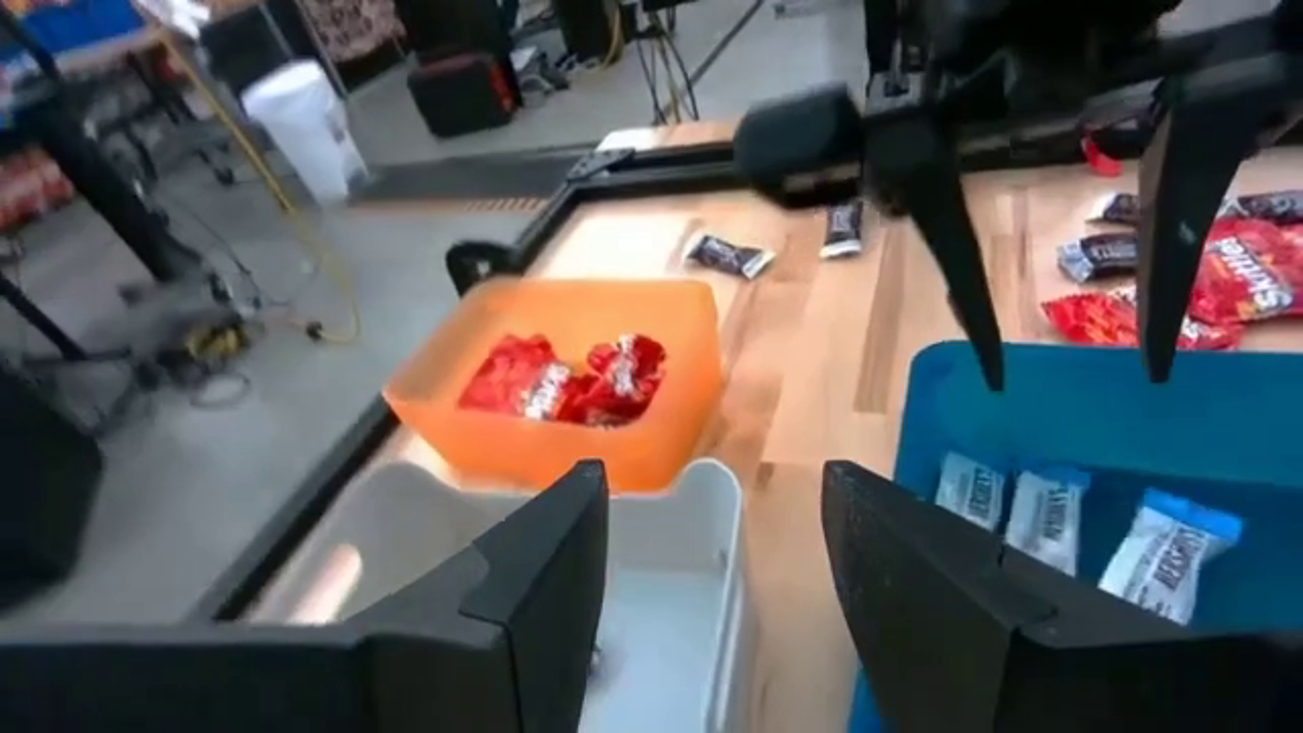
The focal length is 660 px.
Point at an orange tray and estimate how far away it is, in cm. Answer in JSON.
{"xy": [510, 448], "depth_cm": 36.6}
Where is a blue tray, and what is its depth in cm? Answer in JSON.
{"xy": [1192, 436], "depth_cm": 28.1}
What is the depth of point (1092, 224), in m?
0.451
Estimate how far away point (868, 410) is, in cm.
37.8
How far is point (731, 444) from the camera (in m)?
0.384
